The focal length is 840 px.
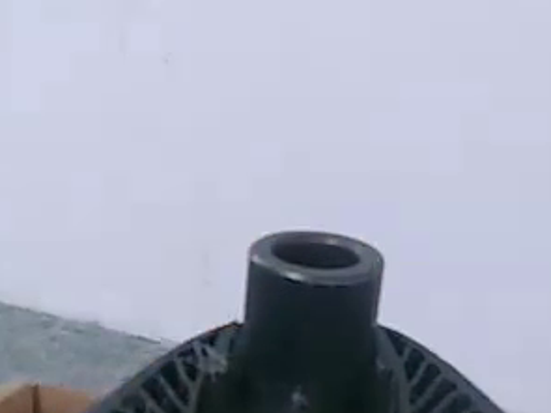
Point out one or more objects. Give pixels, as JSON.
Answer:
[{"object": "sleeve", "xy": [307, 322]}]

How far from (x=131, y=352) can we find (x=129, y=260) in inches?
1.93

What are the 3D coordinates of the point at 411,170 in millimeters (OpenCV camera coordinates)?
(64, -17, 394)

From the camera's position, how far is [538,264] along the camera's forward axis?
38.4 cm

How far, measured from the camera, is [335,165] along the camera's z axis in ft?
1.33

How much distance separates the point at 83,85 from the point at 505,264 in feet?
0.76

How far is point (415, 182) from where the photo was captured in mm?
394

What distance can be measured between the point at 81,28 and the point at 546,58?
23.1 centimetres

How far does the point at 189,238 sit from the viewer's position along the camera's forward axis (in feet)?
1.45

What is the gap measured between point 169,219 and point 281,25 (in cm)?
11.7

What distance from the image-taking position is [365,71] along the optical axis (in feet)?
1.28

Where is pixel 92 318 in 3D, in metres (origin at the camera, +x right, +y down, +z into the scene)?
(-0.097, 0.060, 0.466)

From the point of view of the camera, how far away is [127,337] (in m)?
0.45

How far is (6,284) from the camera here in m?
0.48

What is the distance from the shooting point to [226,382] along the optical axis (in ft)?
0.39
